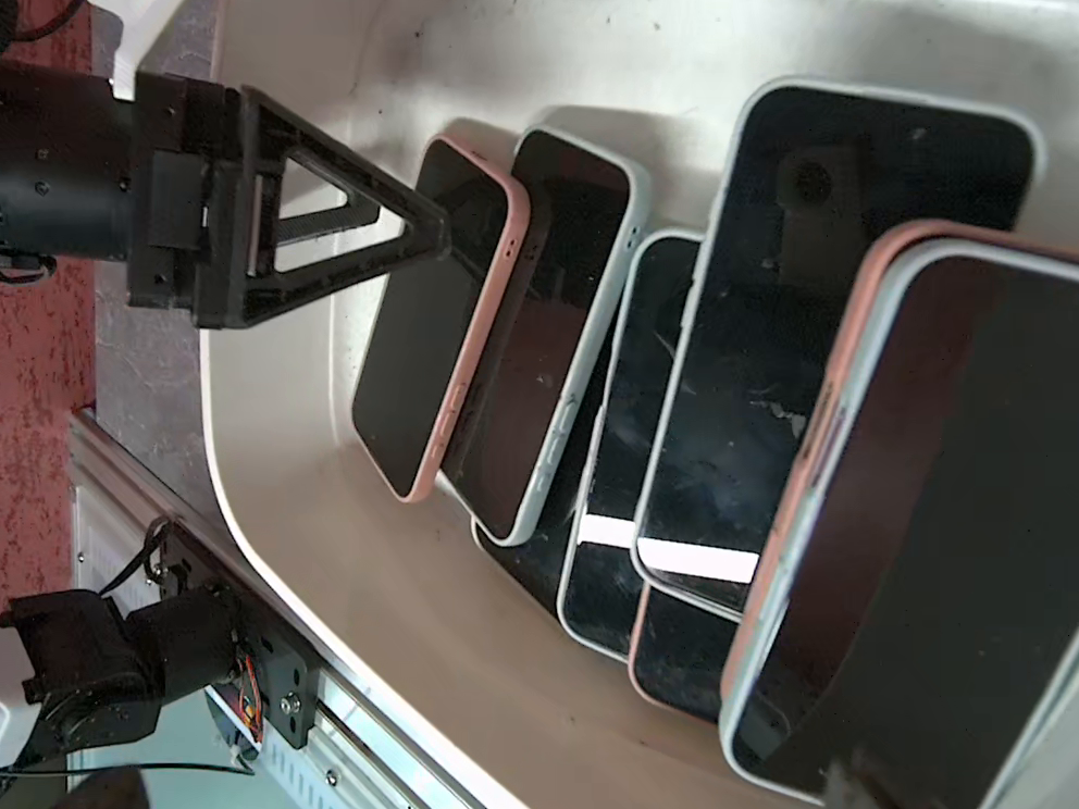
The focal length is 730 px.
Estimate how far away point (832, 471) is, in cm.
20.0
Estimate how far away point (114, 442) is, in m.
0.661
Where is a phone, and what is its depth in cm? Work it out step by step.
Location: (556, 320)
Endpoints: (499, 544), (590, 145)
Span in the image = sqrt((590 - 499)^2 + (544 - 145)^2) = 409 px
Actual span: about 15.4 cm
Distance from the camera = focal length * actual span / span in the image = 730 * 15.4 / 409 = 27.5 cm
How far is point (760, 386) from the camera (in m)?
0.225
